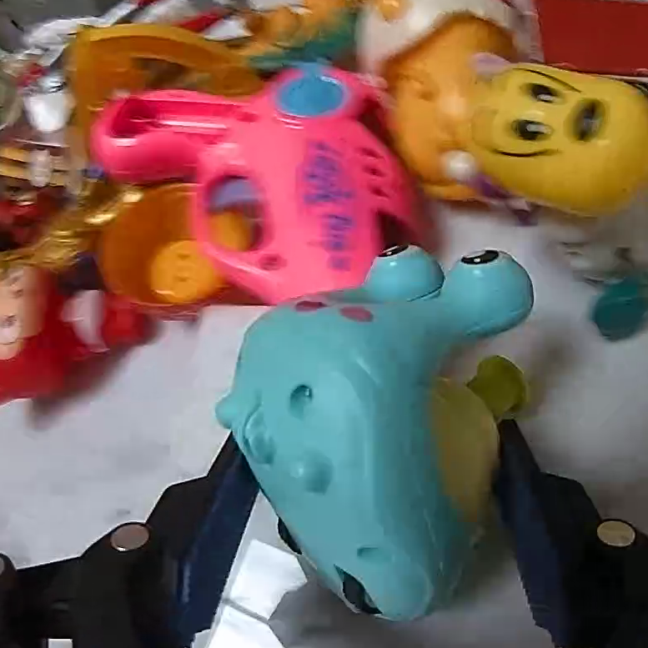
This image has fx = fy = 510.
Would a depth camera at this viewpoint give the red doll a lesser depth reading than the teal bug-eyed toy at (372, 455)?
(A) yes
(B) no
(B)
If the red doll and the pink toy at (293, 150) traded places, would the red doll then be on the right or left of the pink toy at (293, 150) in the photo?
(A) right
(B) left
(A)
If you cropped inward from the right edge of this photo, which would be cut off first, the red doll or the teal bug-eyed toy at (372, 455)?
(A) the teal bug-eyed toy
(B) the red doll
(A)
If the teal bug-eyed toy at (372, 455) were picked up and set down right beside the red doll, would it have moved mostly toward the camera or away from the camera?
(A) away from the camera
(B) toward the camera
(A)
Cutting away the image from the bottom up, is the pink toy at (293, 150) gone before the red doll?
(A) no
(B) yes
(A)
